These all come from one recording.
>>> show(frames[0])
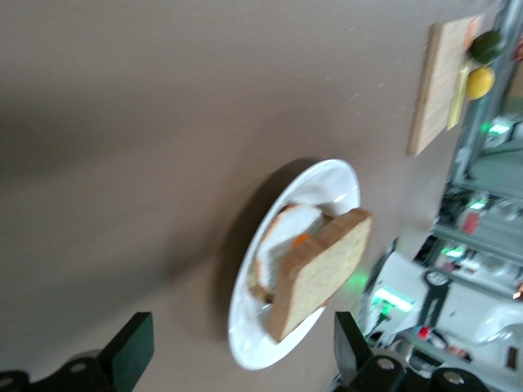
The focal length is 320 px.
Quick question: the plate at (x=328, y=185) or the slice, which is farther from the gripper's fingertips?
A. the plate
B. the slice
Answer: A
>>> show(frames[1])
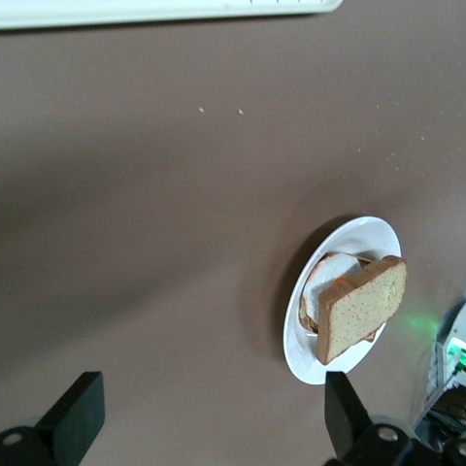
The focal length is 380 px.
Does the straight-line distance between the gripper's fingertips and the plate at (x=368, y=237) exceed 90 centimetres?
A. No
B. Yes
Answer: A
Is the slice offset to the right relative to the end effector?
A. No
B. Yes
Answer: B
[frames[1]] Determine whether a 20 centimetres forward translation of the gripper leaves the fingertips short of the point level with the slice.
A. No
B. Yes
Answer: B
